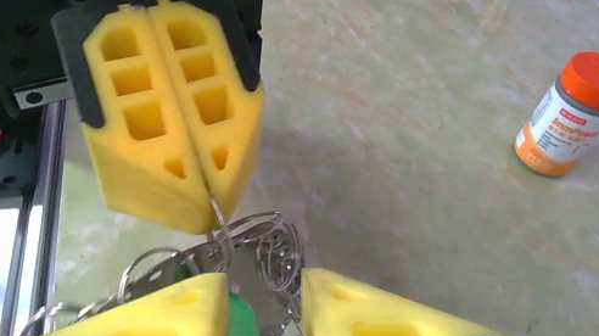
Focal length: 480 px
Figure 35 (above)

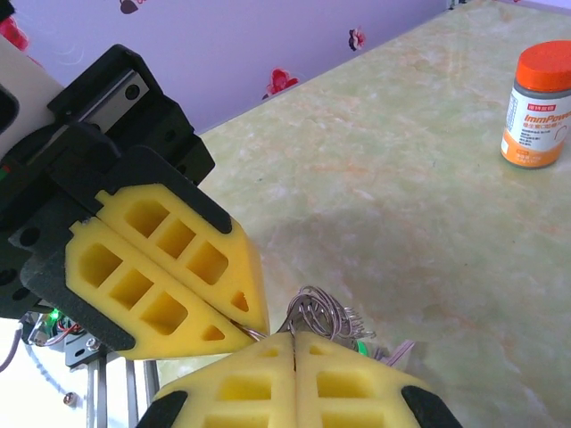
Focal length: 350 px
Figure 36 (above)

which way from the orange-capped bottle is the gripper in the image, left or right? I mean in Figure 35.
Left

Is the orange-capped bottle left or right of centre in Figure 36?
Right

